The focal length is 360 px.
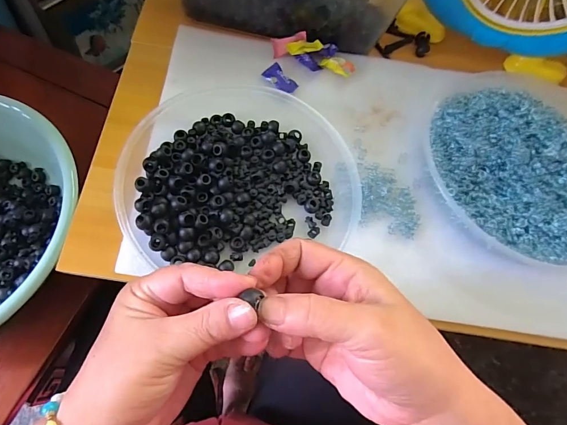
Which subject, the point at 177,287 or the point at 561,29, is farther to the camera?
the point at 561,29

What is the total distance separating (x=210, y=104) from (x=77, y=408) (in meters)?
0.326

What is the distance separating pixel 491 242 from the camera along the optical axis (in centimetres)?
39.5

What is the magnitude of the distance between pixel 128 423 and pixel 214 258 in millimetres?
171

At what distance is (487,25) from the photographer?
505 millimetres

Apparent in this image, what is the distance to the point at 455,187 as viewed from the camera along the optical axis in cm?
41.0

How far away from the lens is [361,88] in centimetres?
47.4

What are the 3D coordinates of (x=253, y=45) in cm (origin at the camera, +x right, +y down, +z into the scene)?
(-4.2, -22.4, 47.6)

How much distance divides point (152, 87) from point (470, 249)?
1.370 feet

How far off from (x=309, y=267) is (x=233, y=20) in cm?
39.6

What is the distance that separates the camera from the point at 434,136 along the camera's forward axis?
427mm

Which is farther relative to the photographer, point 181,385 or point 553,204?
point 553,204

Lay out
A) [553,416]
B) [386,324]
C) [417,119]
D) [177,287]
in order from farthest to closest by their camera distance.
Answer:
[553,416] → [417,119] → [177,287] → [386,324]

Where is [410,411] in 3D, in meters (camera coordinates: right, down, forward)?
(0.064, 0.103, 0.196)

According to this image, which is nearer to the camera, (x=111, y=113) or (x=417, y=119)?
(x=111, y=113)

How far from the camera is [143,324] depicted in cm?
19.4

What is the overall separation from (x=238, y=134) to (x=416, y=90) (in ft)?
0.821

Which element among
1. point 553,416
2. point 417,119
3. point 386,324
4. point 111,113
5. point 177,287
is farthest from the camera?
point 553,416

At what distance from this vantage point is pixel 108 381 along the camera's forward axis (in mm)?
179

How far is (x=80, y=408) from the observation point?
0.181 meters

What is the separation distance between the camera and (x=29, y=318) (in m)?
0.395

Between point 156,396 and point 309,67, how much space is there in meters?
0.413

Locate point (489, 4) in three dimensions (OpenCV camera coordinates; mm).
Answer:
(261, -268, 493)
